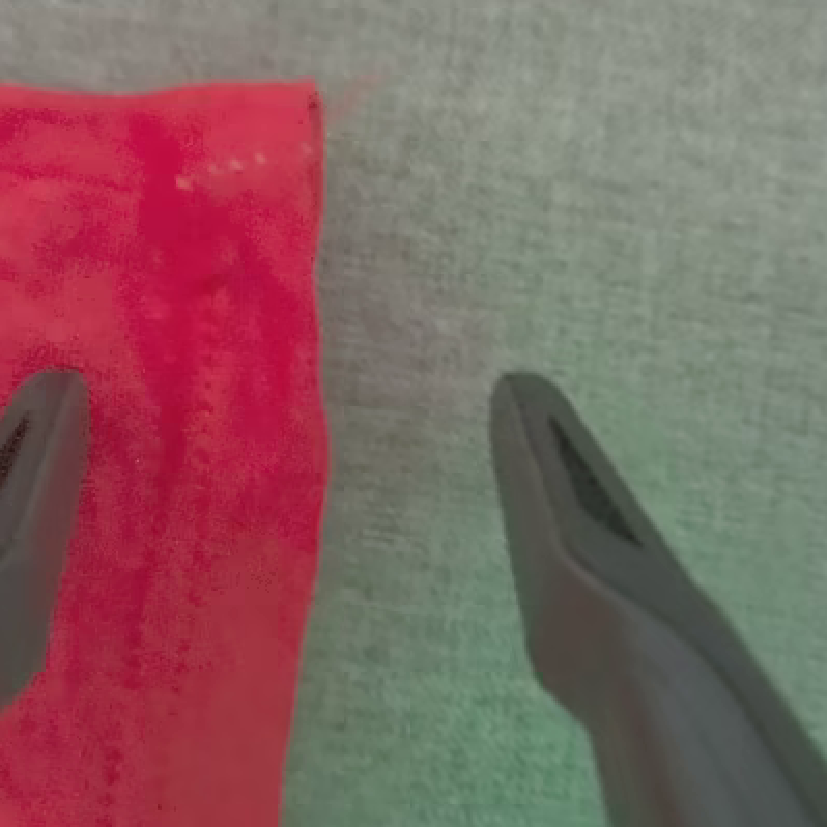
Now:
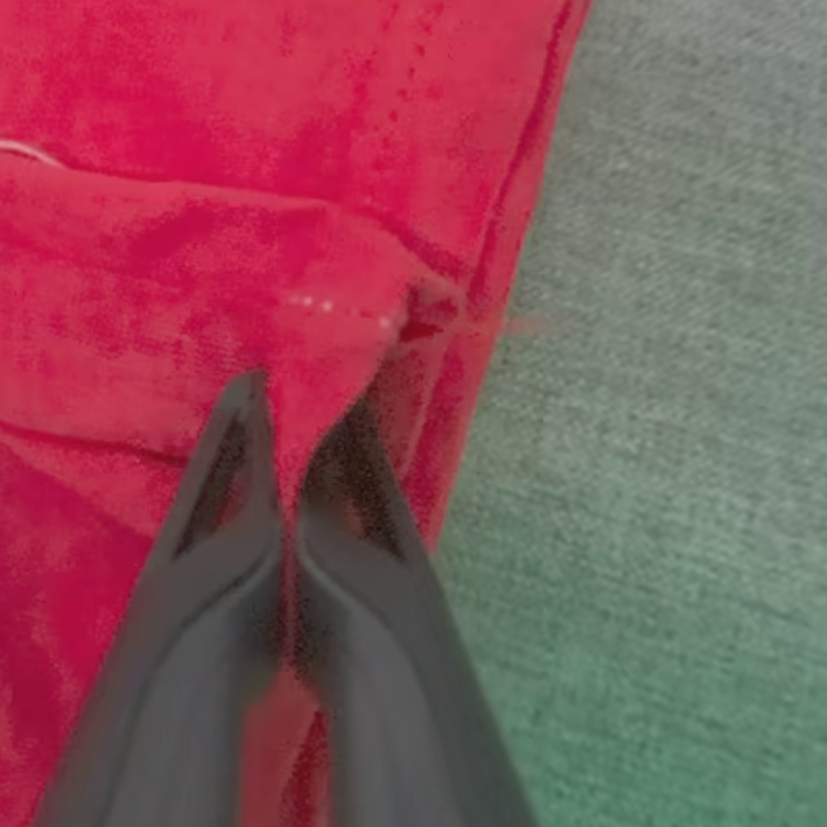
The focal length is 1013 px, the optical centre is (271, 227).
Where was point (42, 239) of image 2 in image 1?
moved
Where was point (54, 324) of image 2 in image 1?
moved
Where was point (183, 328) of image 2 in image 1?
moved
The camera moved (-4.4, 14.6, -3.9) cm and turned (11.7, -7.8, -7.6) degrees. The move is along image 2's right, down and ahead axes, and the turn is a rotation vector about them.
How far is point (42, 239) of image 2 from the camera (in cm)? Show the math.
In image 1: it moved, so can't triangulate
Estimated depth ≈ 10.5 cm
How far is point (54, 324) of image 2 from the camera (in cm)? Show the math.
In image 1: it moved, so can't triangulate
Estimated depth ≈ 10.3 cm
